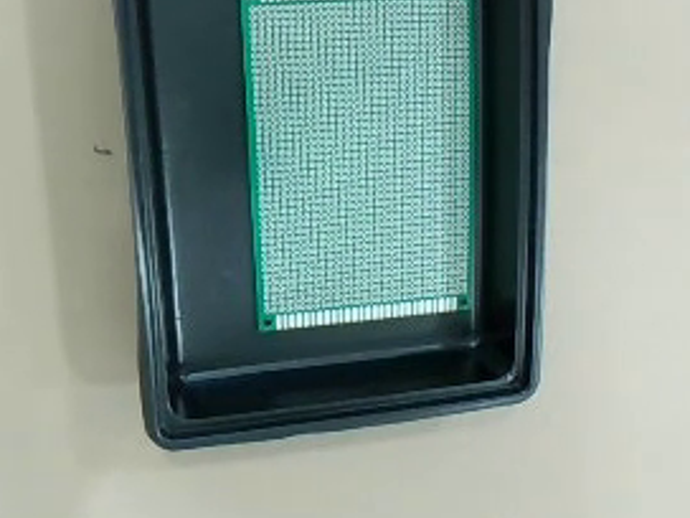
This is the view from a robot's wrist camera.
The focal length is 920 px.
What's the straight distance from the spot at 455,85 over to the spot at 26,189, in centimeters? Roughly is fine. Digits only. 15
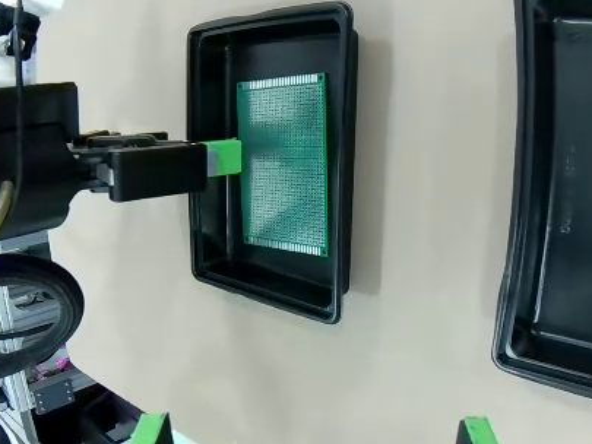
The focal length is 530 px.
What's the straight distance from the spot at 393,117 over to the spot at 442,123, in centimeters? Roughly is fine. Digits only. 3
